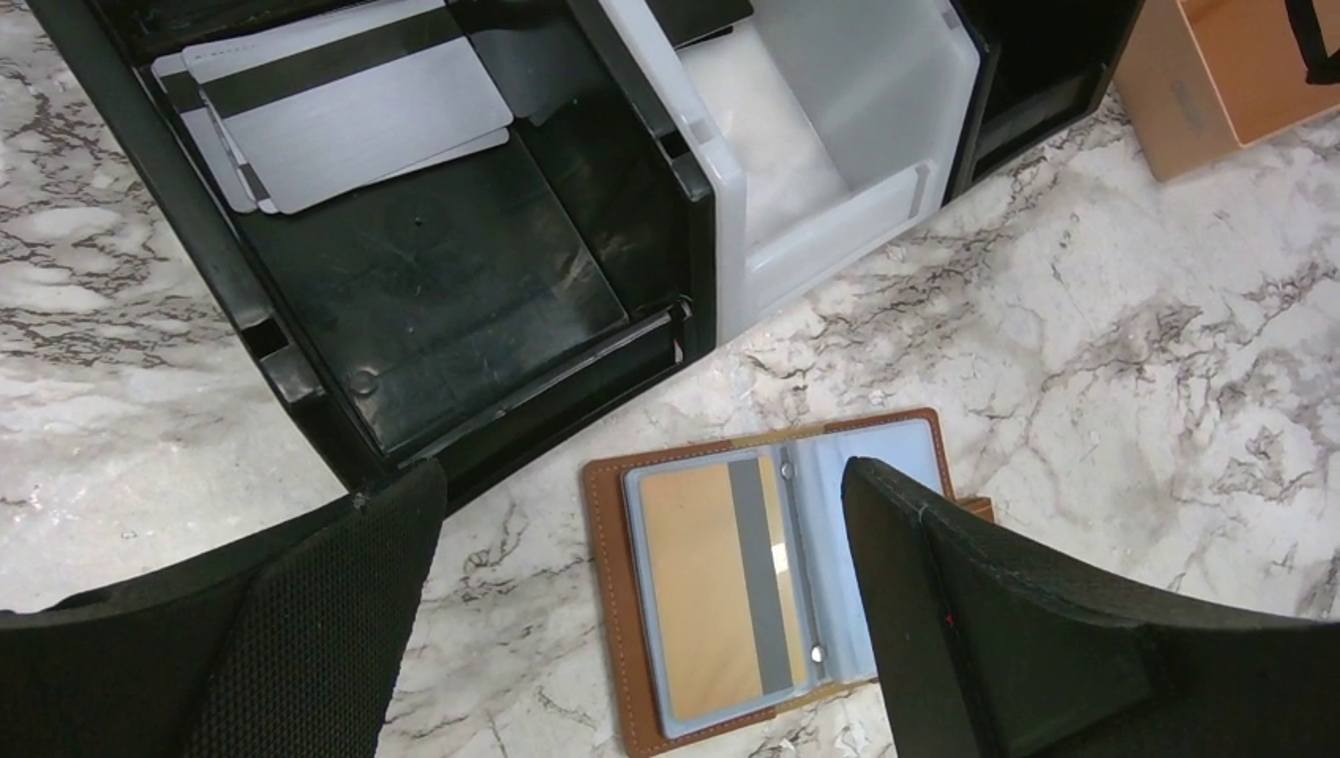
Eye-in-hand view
Relative to the camera, where is the tan credit card? Axes are x forward, y right, z up; units are millimetres.

(249, 15, -60)

